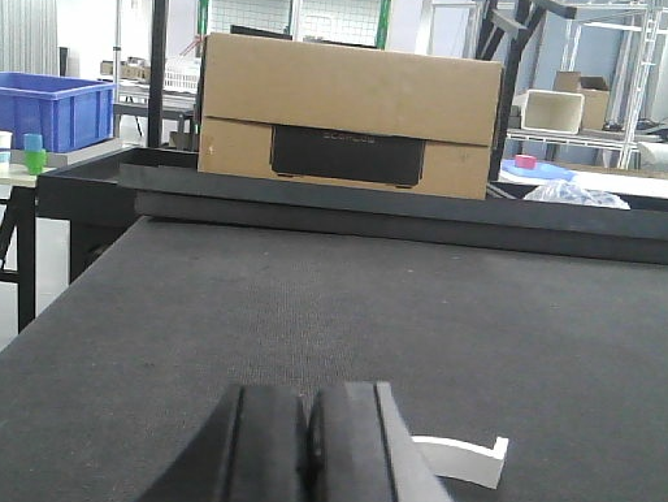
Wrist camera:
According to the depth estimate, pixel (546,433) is 478 millimeters from the camera.
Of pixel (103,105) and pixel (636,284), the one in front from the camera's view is pixel (636,284).
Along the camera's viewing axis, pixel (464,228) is 998 millimeters out.
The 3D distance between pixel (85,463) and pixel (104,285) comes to 317 millimeters.
